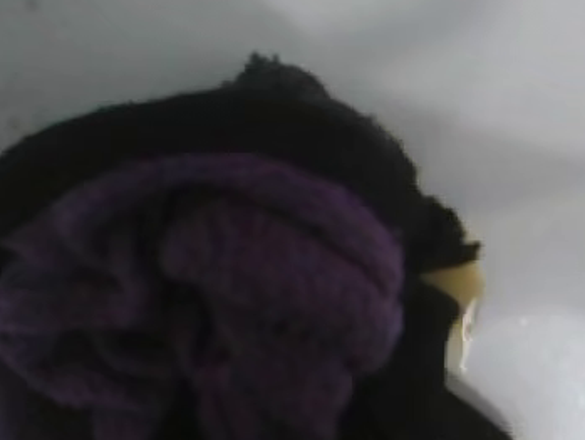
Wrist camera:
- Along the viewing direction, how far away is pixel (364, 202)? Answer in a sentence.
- Along the camera's viewing axis, pixel (364, 202) is 111 mm out.
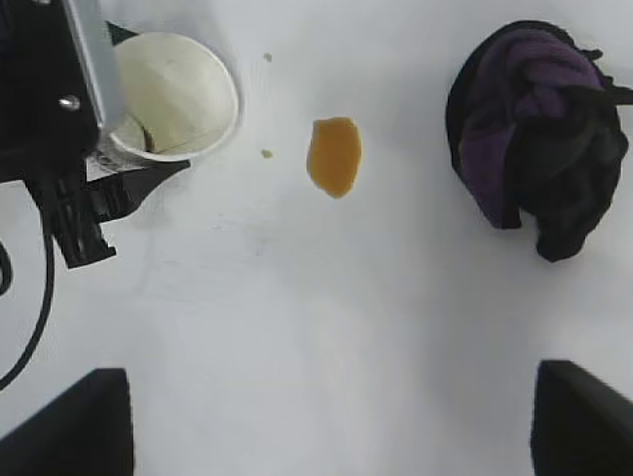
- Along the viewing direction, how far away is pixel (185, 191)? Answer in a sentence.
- Along the camera's viewing axis, pixel (185, 191) is 483 mm out.
